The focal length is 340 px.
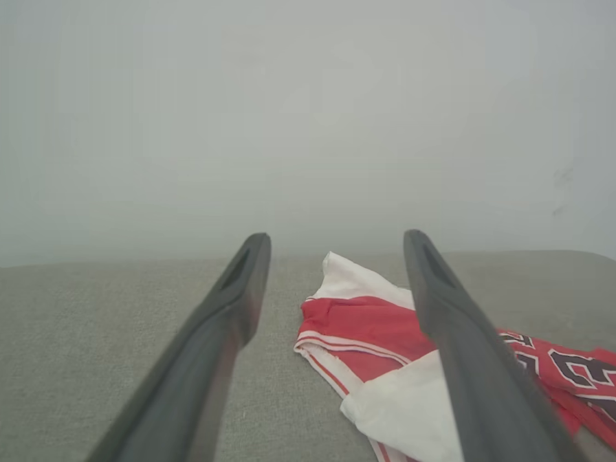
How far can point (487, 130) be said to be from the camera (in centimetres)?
63.9

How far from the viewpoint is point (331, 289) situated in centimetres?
38.2

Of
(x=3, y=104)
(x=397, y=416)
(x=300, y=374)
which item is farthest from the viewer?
(x=3, y=104)

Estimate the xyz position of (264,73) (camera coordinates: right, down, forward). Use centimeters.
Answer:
(-7.0, -25.3, 54.1)

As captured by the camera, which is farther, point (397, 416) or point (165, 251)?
point (165, 251)

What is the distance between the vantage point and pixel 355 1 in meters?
0.511

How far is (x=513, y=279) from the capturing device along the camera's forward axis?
462 mm

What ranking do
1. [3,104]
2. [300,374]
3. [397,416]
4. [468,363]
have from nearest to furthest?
[468,363] → [397,416] → [300,374] → [3,104]

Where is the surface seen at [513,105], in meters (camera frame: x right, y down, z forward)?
(0.414, -0.255, 0.624)

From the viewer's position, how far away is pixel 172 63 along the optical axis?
0.519 metres

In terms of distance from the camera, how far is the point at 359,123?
1.953 ft

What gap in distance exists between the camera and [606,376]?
0.255 meters

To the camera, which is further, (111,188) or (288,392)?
(111,188)

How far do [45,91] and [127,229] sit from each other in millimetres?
237

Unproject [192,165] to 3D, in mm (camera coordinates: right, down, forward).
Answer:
(-192, -111, 587)

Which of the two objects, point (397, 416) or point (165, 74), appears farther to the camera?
point (165, 74)

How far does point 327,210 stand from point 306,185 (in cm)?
6.7

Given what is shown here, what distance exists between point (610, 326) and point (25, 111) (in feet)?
2.806

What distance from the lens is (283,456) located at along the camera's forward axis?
0.237 metres

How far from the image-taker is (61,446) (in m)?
0.240

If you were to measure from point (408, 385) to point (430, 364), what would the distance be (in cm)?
2.6

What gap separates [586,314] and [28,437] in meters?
0.570

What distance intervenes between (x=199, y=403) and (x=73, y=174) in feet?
2.048
